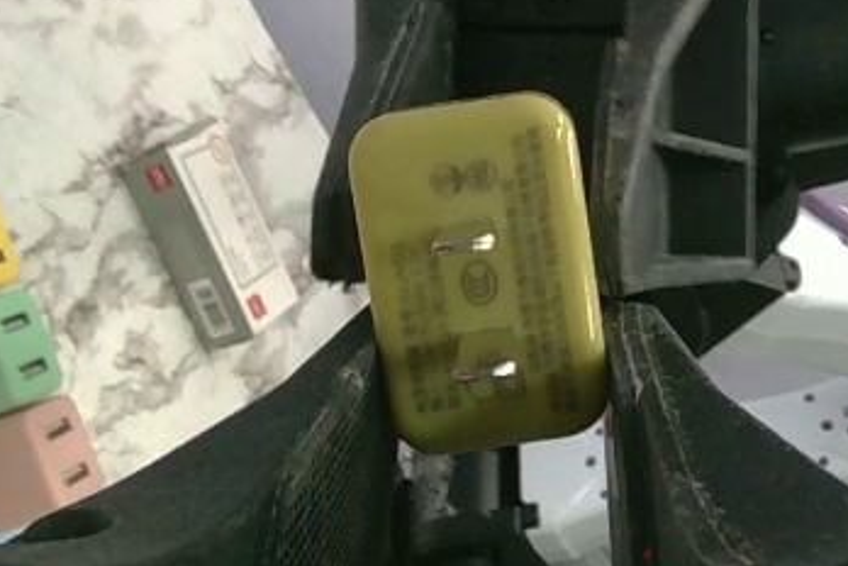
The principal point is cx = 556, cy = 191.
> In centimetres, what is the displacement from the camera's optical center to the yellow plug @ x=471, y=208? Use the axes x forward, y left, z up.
(12.1, 1.0, -0.2)
